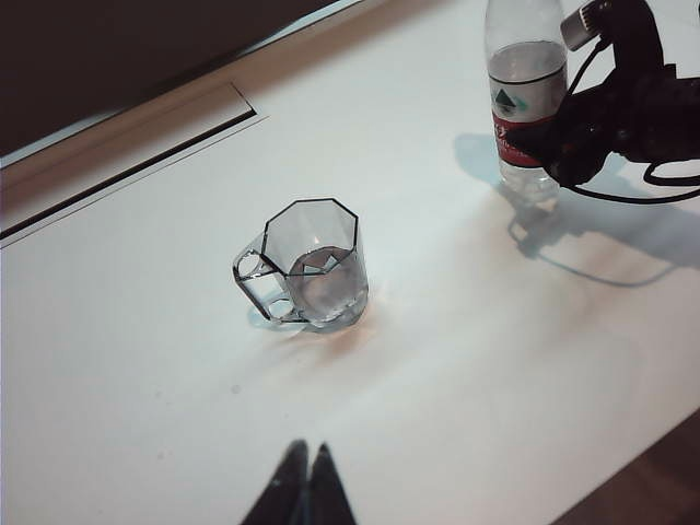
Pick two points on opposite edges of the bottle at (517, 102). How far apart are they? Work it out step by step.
Actual size ≈ 5.5 cm
Edges: (492, 102), (560, 102)
Size in the image = 560 - 492 = 68 px
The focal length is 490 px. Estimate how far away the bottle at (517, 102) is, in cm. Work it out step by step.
Depth = focal length × actual size / size in the image = 490 × 5.5 / 68 = 39.6 cm
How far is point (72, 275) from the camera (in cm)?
54.8
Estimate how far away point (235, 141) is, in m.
0.637
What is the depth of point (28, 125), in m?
0.646
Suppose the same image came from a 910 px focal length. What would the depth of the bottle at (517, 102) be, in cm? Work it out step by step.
Depth = focal length × actual size / size in the image = 910 × 5.5 / 68 = 73.6 cm
